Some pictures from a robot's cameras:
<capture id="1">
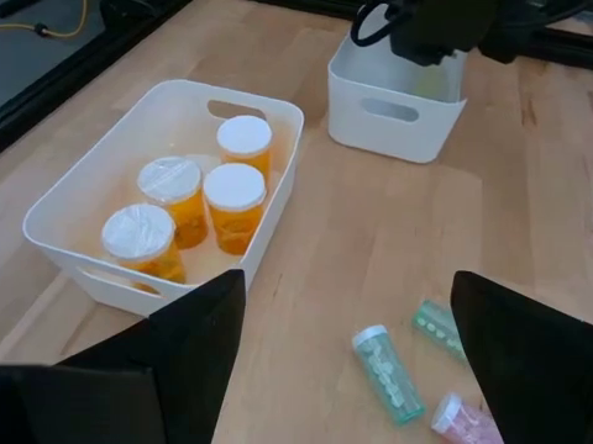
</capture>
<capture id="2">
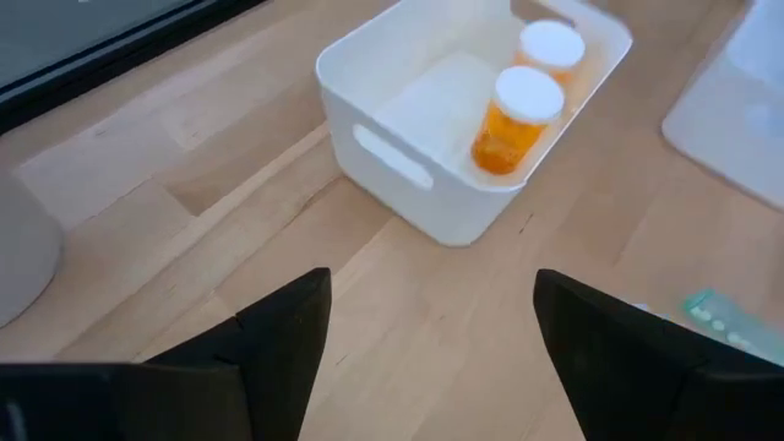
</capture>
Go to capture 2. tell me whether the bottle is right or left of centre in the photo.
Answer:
Right
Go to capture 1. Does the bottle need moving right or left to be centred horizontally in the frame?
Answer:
Right
